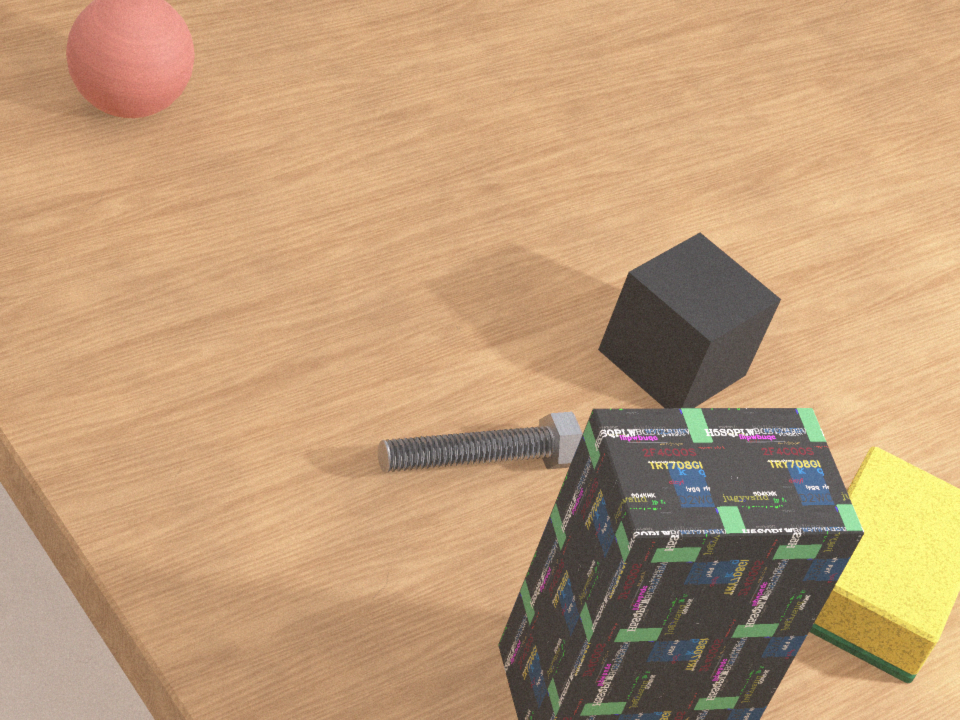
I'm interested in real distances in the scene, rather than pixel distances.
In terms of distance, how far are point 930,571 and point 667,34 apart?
0.443 meters

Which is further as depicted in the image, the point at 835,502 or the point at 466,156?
the point at 466,156

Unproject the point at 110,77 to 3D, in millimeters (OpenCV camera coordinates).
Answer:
(-190, -145, 1128)

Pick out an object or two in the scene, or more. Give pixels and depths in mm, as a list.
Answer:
- sponge (896,567): 1026 mm
- box (679,566): 851 mm

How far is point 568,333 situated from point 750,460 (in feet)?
0.905

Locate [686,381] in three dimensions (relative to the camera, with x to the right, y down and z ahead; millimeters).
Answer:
(103, 11, 1096)

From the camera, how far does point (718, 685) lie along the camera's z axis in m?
0.922

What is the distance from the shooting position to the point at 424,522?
40.31 inches

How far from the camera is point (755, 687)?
0.929 metres

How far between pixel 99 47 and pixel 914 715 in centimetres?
52.3

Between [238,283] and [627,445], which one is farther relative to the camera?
[238,283]

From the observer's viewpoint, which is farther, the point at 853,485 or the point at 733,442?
the point at 853,485

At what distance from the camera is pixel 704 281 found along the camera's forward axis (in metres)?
1.102

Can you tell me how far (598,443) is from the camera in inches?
34.15

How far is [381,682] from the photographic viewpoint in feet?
3.131

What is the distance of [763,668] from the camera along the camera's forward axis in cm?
91.9

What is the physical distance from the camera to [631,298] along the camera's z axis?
1100mm

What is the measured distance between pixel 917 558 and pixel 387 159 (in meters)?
0.366
